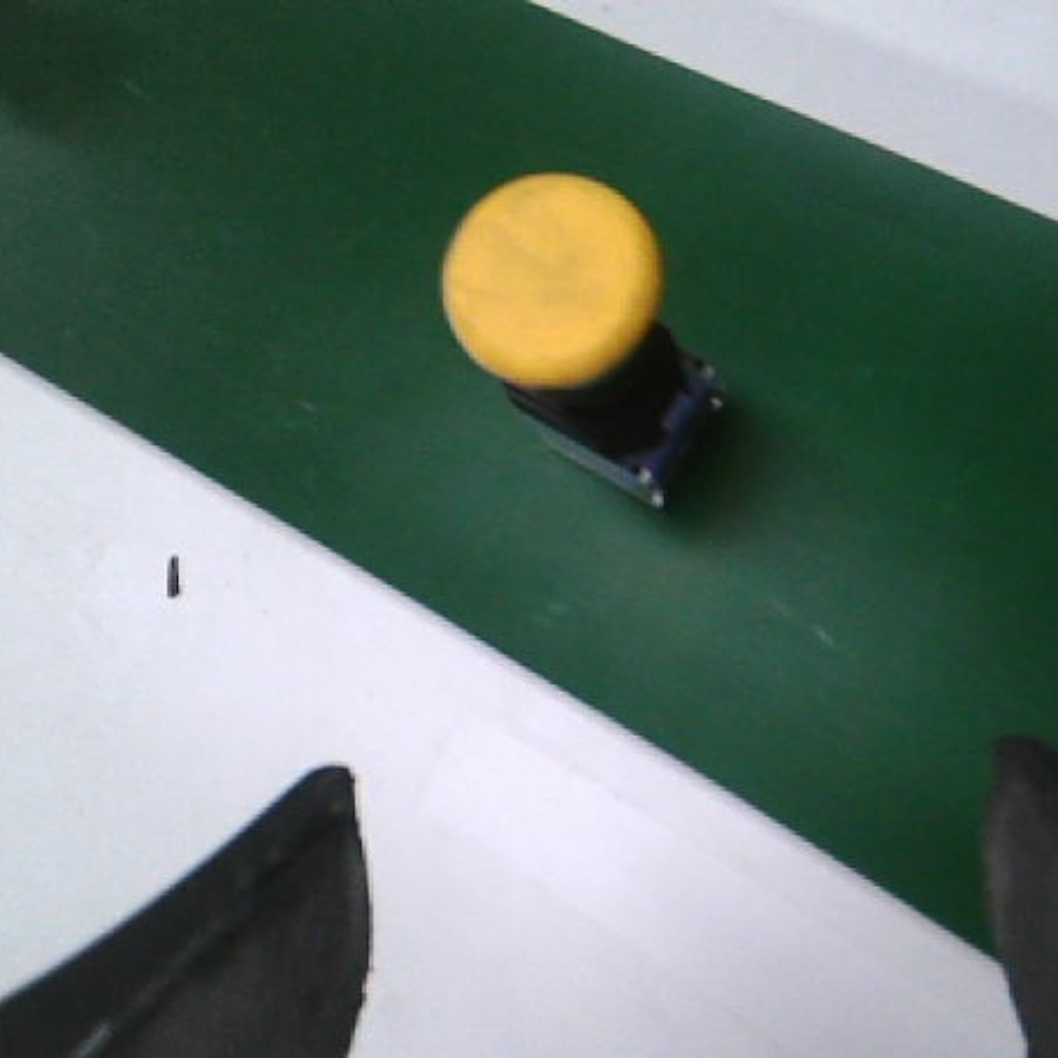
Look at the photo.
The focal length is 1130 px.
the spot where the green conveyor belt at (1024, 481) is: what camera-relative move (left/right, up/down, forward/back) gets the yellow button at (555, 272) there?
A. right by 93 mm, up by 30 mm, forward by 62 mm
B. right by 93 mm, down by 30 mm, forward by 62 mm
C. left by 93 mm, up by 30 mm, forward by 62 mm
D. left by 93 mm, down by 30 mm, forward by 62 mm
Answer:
B.
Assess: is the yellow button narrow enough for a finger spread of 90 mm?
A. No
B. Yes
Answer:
B.
